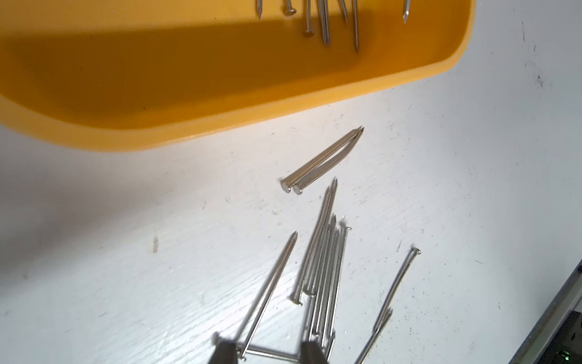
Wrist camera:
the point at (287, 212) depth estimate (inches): 7.4
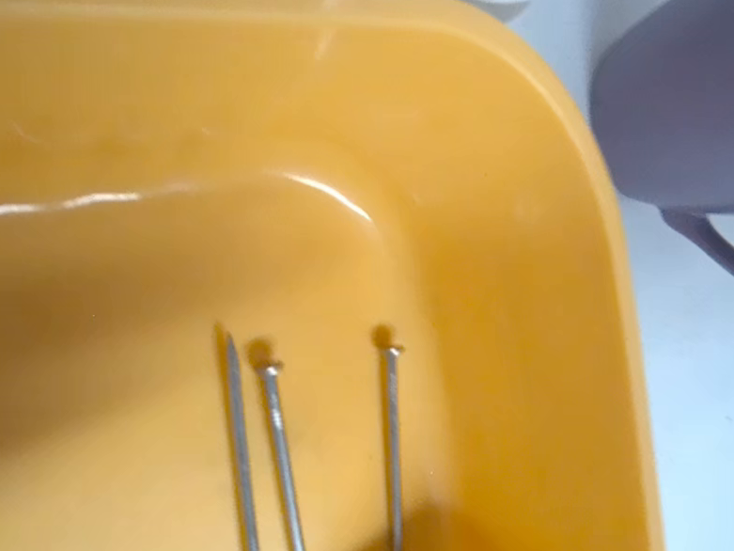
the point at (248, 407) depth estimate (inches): 5.8
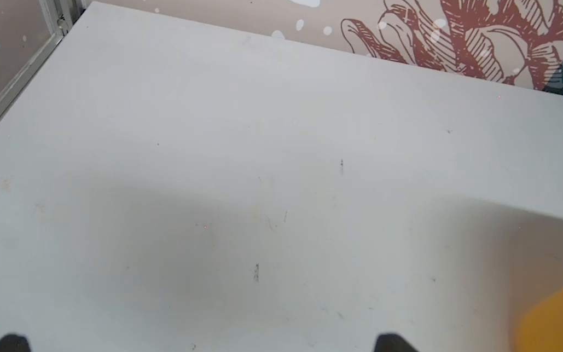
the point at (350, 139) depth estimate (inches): 13.5
